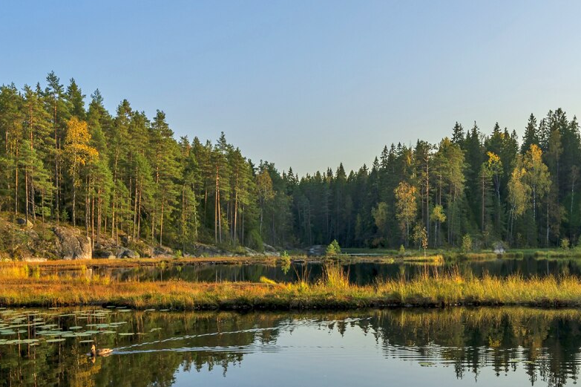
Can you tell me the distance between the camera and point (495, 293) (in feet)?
85.7

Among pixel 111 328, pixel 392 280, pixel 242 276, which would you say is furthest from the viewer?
pixel 242 276

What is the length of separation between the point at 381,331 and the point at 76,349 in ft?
31.9

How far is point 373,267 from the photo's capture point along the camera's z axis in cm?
5984

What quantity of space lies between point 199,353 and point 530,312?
1469cm

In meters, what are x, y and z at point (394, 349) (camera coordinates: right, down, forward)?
(3.02, 4.55, 16.35)

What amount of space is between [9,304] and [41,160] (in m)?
53.2

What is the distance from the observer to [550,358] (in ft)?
47.7

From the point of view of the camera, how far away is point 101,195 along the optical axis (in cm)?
7661

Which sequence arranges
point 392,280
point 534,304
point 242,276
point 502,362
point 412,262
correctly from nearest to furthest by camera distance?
point 502,362, point 534,304, point 392,280, point 242,276, point 412,262

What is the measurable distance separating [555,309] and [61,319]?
20458 mm

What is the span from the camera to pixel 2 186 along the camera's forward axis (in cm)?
7676

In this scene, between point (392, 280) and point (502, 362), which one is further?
point (392, 280)

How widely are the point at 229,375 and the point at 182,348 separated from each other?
3615 millimetres

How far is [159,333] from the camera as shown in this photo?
63.3ft

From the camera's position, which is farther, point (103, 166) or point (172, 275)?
point (103, 166)

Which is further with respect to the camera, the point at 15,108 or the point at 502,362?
the point at 15,108

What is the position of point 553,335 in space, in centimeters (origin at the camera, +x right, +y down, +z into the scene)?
(847, 460, 1801)

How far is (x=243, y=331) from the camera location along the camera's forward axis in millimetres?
19874

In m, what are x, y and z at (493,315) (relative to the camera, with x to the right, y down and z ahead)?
(8.27, 4.99, 22.85)

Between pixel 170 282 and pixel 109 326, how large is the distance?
1054cm

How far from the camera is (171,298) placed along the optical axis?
26.3 metres

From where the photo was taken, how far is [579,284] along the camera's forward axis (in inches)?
1114
